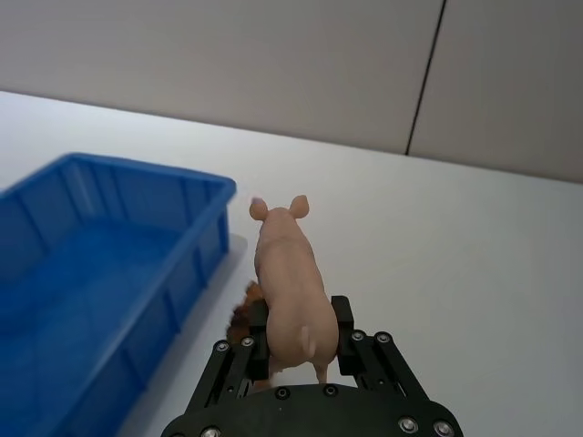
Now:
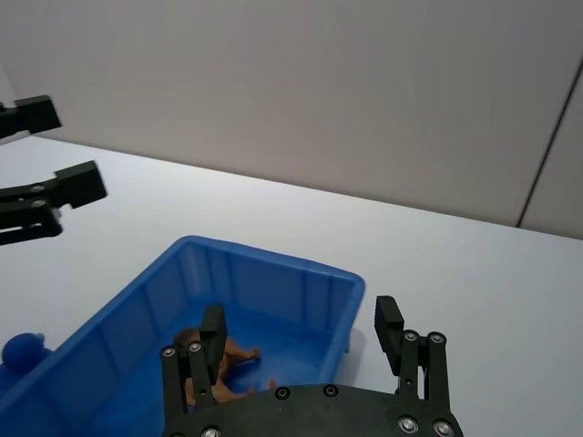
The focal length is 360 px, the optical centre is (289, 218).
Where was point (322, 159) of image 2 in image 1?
[229, 96]
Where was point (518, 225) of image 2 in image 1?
[407, 153]
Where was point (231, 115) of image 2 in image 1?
[135, 52]
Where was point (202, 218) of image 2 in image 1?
[107, 153]
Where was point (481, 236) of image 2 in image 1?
[370, 161]
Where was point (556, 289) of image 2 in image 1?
[423, 198]
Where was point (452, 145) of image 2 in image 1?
[343, 76]
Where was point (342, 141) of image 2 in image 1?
[244, 76]
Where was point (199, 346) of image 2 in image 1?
on the gripper
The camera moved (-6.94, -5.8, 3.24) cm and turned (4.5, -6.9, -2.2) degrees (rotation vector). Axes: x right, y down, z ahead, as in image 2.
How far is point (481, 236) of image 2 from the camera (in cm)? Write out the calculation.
In image 1: (370, 161)
Lens distortion: small
Without the rotation = (370, 161) rotated by (-4.5, 6.9, 2.2) degrees = (418, 192)
Disparity in x = 418 - 481 = -63 px
Pixels from centre = 418 - 289 = 129 px
Depth = (focal length * move right - pixels from centre * move ahead) / disparity = (360 * (-6.94) - 129 * 3.24) / (-63) = (-2498.4 - 417.96) / (-63) = -2916.36 / (-63) = 46.3 cm
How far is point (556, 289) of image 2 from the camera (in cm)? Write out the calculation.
In image 1: (423, 198)
Lens distortion: small
Without the rotation = (423, 198) rotated by (-4.5, 6.9, 2.2) degrees = (475, 232)
Disparity in x = 475 - 556 = -81 px
Pixels from centre = 475 - 289 = 186 px
Depth = (focal length * move right - pixels from centre * move ahead) / disparity = (360 * (-6.94) - 186 * 3.24) / (-81) = (-2498.4 - 602.64) / (-81) = -3101.04 / (-81) = 38.3 cm
